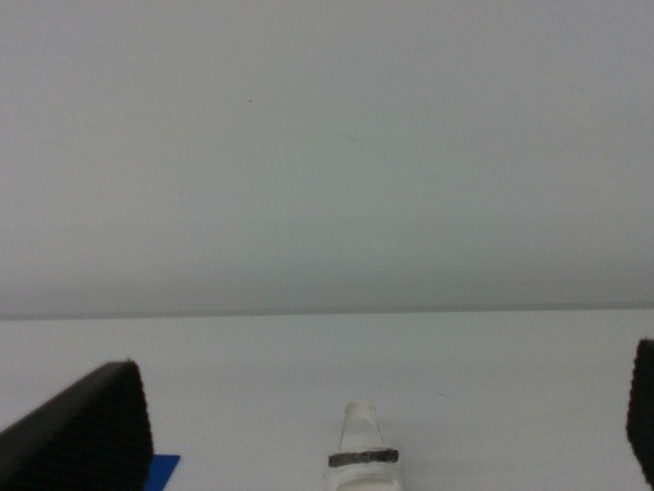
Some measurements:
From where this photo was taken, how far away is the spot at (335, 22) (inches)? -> 22.7 inches
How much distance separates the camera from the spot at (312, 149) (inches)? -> 24.4 inches
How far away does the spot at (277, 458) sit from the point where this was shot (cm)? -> 40.7 centimetres
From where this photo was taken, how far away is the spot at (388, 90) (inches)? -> 23.4 inches
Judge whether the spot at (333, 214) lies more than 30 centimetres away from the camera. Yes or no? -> yes
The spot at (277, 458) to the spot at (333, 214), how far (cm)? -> 29.2 centimetres
